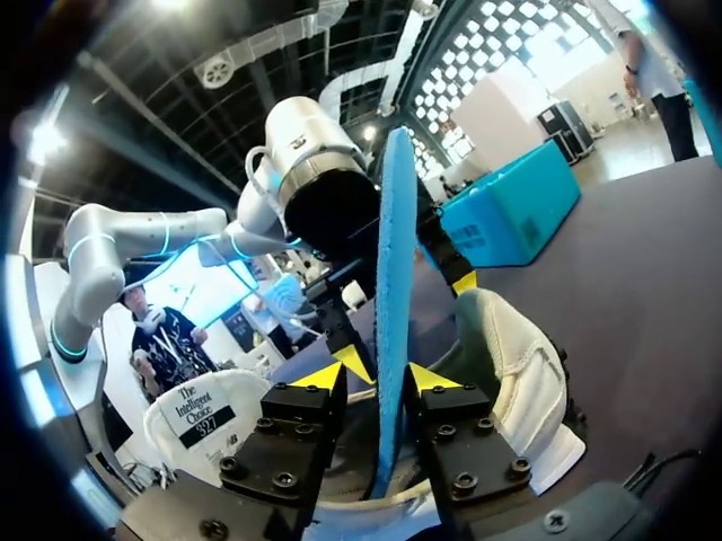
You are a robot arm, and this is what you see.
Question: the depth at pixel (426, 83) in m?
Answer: 5.11

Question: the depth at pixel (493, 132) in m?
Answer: 4.48

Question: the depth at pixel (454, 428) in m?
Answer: 0.06

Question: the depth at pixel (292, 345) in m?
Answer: 3.21

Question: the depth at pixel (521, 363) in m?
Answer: 0.08

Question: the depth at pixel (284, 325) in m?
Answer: 3.04

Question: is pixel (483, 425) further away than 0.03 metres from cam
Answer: Yes.

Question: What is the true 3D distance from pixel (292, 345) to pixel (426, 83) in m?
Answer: 7.40

